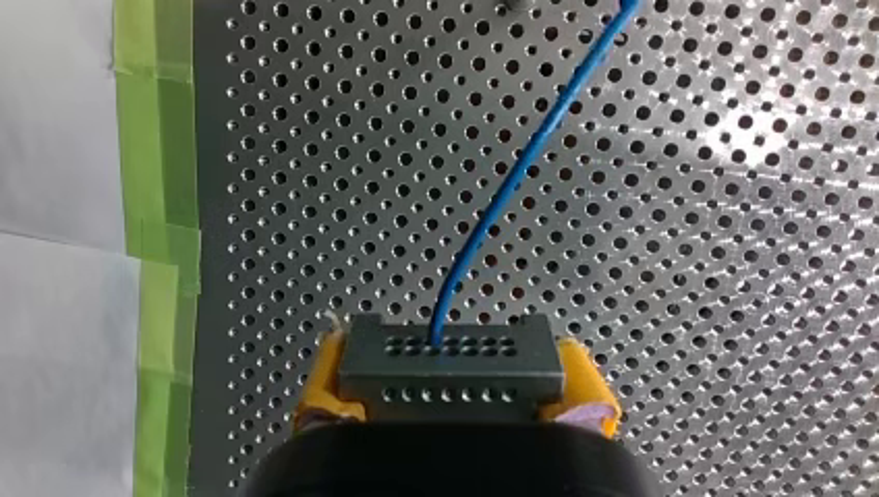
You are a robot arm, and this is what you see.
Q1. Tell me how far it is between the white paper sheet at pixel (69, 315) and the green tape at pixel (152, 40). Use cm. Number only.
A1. 20.2

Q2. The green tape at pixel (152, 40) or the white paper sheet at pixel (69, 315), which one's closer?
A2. green tape

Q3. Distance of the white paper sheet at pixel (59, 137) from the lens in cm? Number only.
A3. 40.5

